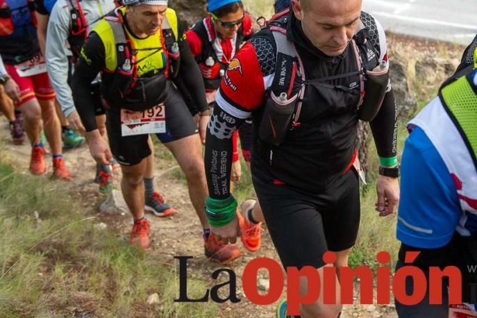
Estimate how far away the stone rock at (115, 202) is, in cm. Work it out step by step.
Opposite edges: (98, 208), (127, 208)
Physical size ≈ 25.8 cm
Apparent size = 127 − 98 = 29 px
Focal length ≈ 630 px
Distance = focal length × physical size / apparent size = 630 × 25.8 / 29 = 560.5 cm
